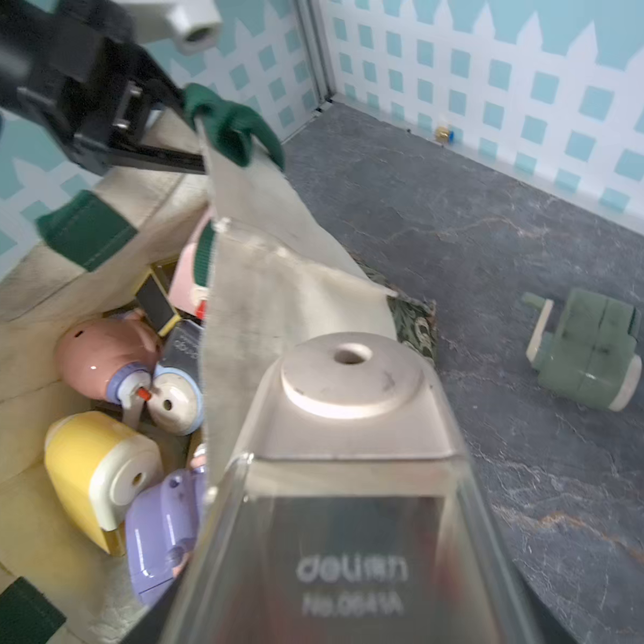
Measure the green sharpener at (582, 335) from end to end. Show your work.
True span ≈ 9.9 cm
Edges: (582, 289), (584, 404)
Span in the image = sqrt((584 - 582)^2 + (404 - 289)^2) = 115 px
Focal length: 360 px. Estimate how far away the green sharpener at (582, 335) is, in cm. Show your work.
Distance from the camera = focal length * true span / span in the image = 360 * 9.9 / 115 = 31.0 cm
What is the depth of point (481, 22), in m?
0.439
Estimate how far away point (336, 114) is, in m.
0.653
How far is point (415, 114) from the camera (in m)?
0.608
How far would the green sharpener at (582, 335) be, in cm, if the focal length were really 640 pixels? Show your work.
Distance from the camera = focal length * true span / span in the image = 640 * 9.9 / 115 = 55.1 cm
